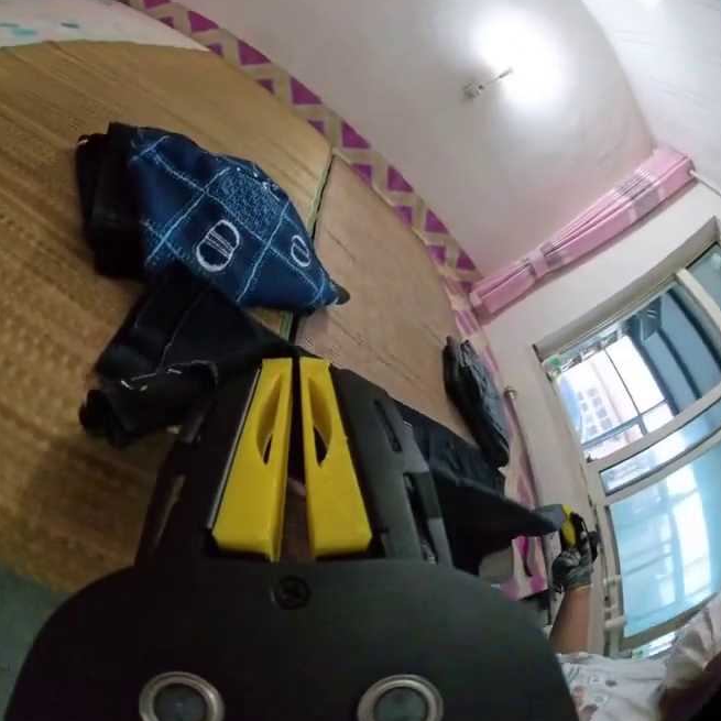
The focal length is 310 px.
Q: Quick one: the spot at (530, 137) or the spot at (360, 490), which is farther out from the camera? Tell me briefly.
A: That would be the spot at (530, 137).
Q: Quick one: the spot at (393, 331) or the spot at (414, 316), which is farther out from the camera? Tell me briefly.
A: That would be the spot at (414, 316).
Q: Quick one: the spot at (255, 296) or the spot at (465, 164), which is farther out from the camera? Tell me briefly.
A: That would be the spot at (465, 164).
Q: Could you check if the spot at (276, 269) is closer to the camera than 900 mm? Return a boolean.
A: True
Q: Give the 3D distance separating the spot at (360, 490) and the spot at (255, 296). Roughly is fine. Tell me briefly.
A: I'd say 362 mm.
